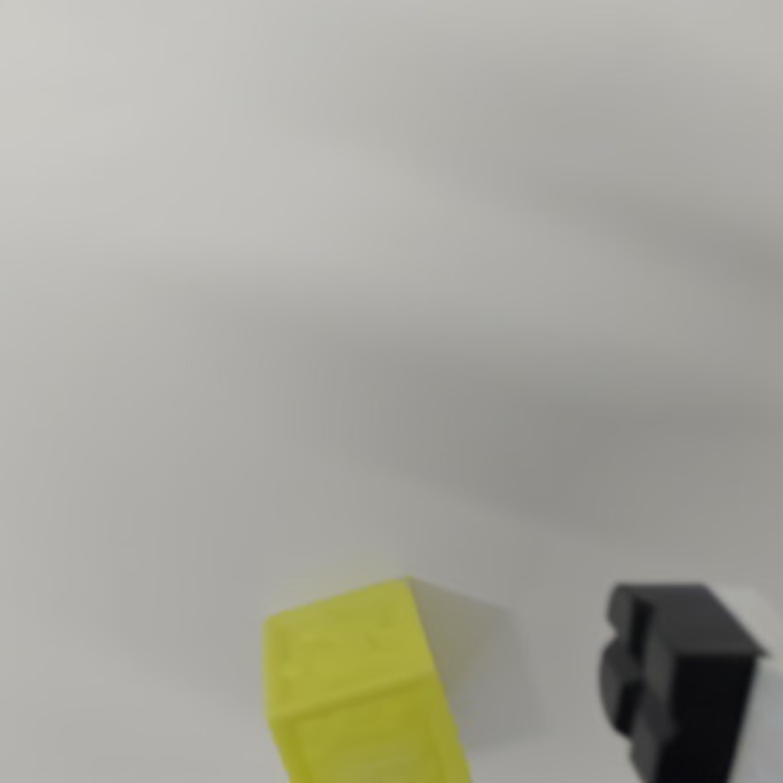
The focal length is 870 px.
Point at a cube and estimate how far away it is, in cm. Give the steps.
Location: (354, 695)
Edge pixels: (271, 728), (438, 678)
Apparent size = sqrt((438 - 271)^2 + (728 - 678)^2) = 174 px
Physical size ≈ 5.2 cm
Distance = focal length * physical size / apparent size = 870 * 5.2 / 174 = 26.0 cm
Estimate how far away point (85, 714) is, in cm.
32.6
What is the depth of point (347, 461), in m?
0.300
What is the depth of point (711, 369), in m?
0.292
